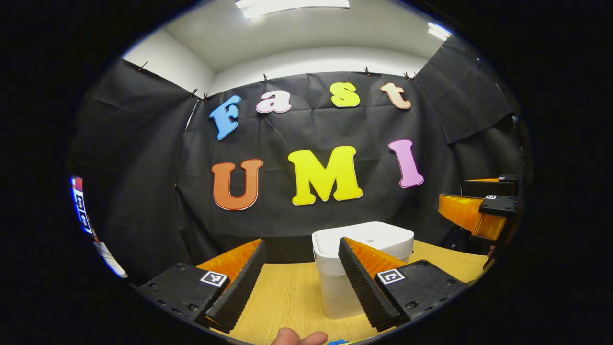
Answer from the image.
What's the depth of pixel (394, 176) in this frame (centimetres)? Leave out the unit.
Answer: 66.2
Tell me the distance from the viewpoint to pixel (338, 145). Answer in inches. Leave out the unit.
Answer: 27.5
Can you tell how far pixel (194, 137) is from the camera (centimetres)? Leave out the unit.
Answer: 70.4
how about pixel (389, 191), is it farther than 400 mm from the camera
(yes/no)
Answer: Yes
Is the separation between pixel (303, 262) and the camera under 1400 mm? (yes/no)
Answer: Yes
